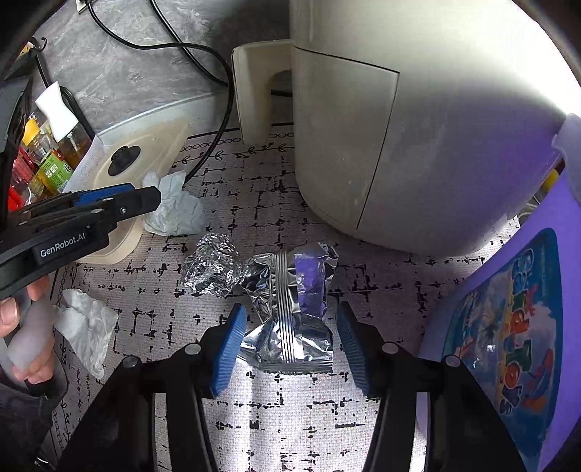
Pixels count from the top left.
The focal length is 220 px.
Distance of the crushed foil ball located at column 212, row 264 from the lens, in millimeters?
Roughly 135 mm from the viewpoint.
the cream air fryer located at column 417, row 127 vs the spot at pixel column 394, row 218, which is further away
I think the spot at pixel column 394, row 218.
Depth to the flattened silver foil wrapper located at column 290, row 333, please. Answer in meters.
Depth: 0.119 m.
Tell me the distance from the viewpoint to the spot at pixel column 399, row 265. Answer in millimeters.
165 mm, roughly.
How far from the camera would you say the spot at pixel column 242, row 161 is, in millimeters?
234 mm or so.
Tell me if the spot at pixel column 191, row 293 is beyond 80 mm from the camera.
yes
